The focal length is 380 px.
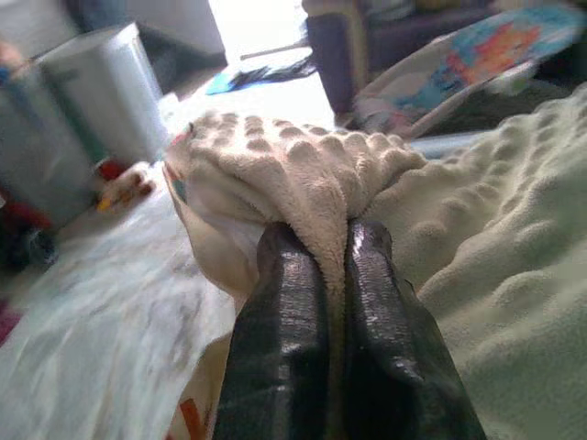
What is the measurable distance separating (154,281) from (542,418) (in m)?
1.25

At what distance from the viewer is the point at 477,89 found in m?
1.07

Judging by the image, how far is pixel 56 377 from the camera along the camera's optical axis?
39.99 inches

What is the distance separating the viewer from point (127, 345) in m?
1.04

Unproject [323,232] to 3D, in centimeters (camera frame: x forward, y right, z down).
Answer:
(7.8, 0.5, 0.2)

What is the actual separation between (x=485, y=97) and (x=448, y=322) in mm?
1179

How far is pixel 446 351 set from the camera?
61mm

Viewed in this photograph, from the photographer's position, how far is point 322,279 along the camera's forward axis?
69mm

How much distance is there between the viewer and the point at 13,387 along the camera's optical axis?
1.02 meters

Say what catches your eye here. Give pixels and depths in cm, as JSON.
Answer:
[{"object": "pillow", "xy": [303, 166], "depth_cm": 9.8}]

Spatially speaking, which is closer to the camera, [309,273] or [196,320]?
[309,273]

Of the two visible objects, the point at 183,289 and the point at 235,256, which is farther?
the point at 183,289

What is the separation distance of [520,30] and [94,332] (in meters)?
1.62

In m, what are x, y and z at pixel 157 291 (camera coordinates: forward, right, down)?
(1.161, -0.439, 0.222)

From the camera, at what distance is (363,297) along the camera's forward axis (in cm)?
6.5

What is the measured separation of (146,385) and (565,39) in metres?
1.48

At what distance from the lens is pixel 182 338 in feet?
3.34

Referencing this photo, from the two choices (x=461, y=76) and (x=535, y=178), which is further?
(x=461, y=76)
